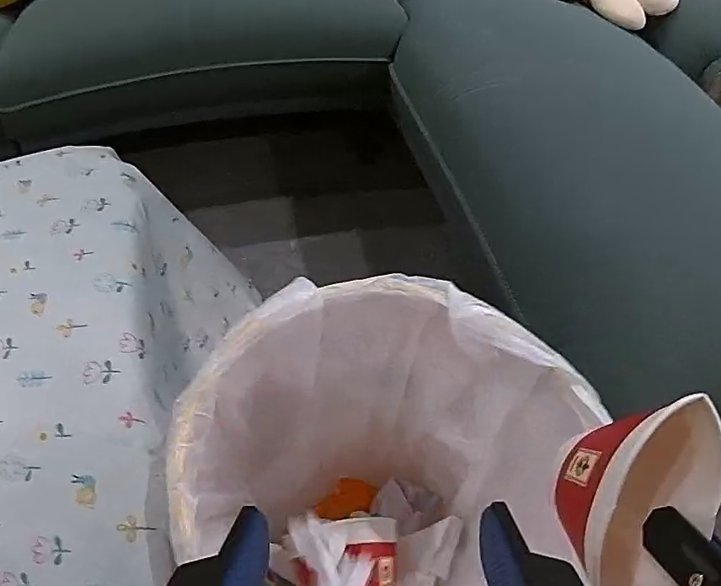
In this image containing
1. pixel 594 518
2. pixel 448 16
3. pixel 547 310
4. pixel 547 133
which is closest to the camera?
pixel 594 518

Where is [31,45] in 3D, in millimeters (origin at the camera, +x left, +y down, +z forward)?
(525, -426, 650)

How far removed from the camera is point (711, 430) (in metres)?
0.146

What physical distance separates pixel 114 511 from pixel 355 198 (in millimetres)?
904

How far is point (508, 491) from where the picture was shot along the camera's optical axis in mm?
359

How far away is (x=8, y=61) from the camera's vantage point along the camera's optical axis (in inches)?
25.15

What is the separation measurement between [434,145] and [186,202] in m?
0.528

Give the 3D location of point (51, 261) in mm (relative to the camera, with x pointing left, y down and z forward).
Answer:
(222, -31, 327)

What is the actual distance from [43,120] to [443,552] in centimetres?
84.8

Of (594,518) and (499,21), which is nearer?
(594,518)

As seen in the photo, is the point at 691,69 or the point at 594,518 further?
the point at 691,69

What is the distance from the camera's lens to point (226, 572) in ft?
0.284

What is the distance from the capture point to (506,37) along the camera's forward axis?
0.778 metres

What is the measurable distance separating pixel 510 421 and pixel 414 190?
839mm

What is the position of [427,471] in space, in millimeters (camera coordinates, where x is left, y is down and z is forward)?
(-59, 155, 432)

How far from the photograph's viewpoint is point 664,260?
0.520m

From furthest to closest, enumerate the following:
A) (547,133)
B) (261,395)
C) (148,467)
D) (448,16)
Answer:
(448,16) > (547,133) > (261,395) > (148,467)

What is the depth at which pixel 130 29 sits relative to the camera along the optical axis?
69.3 centimetres

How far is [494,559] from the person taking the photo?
0.326ft

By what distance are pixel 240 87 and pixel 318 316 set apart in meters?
0.650

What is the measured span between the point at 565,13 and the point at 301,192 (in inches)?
27.06

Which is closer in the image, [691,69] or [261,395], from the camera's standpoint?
[261,395]

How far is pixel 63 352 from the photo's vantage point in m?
0.286
